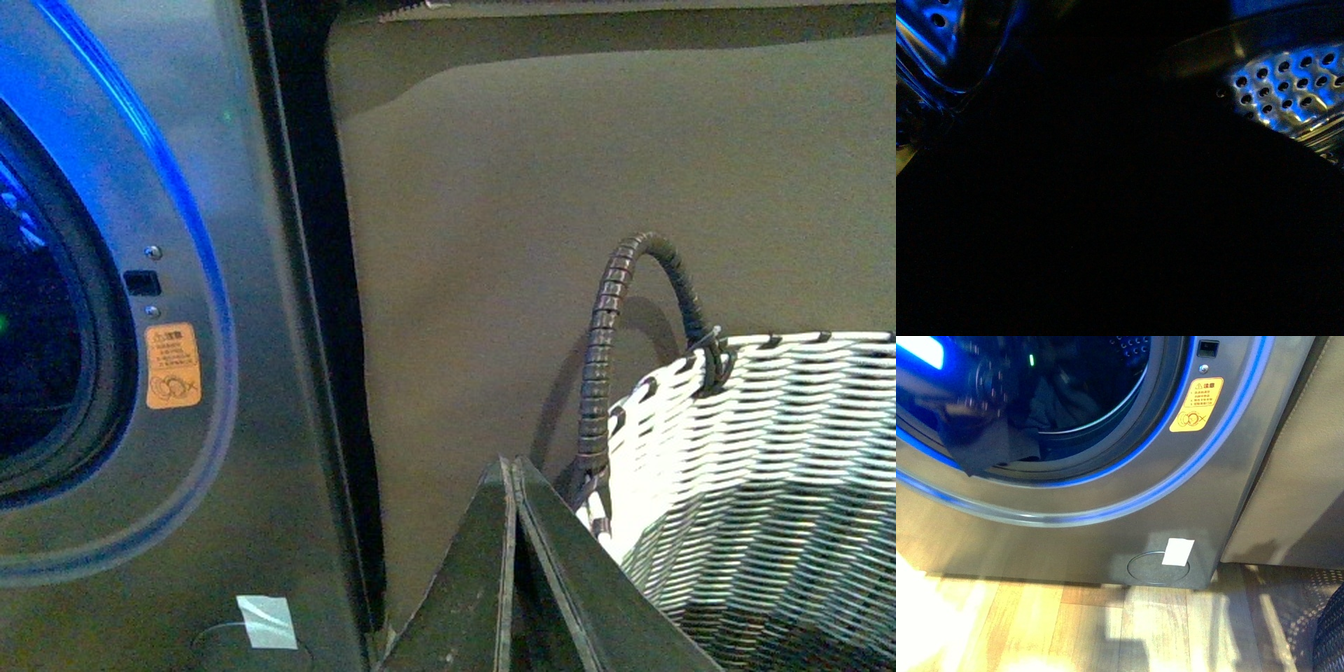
Q: Measured from the camera, is the machine at 167,559 farther than the point at 405,278?
A: yes
Q: Measured from the camera, is the woven basket at 757,474 farther than the point at 634,60?
A: yes
Q: Measured from the camera, is the point at 845,496 farther than the point at 211,66?
A: yes
Q: Measured from the camera, is the point at 680,107 farther than the point at 349,509?
A: no
